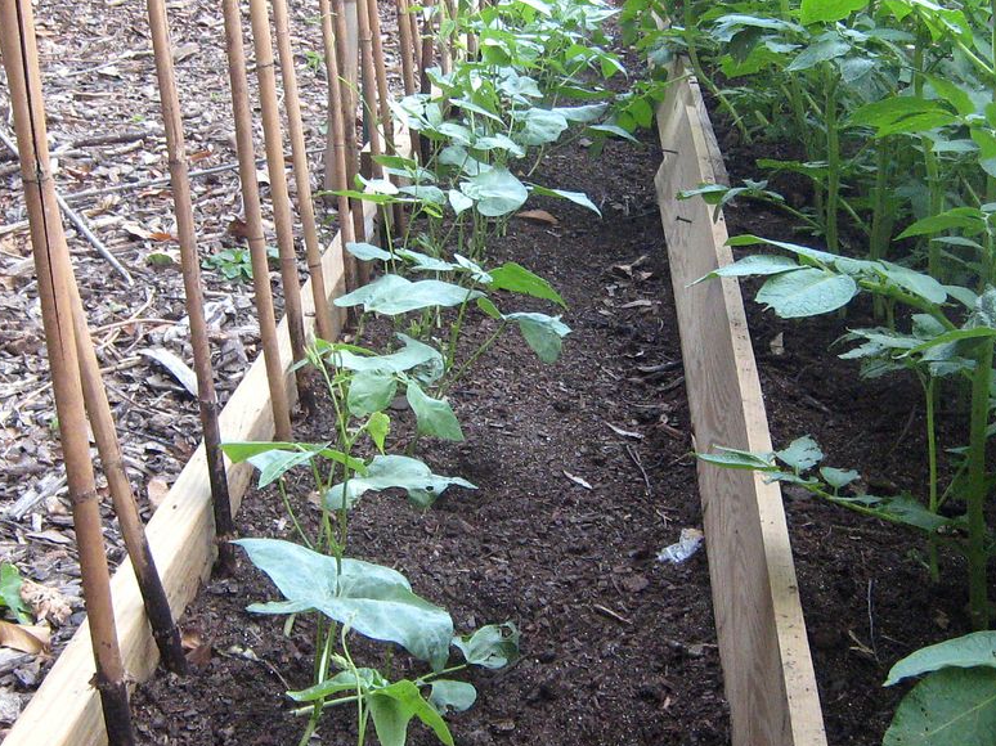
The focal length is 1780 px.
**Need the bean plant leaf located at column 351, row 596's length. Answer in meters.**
About 0.120 m.

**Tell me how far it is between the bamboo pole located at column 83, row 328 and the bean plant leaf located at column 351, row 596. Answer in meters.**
About 0.211 m.

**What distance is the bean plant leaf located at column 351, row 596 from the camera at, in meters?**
About 0.949 m.

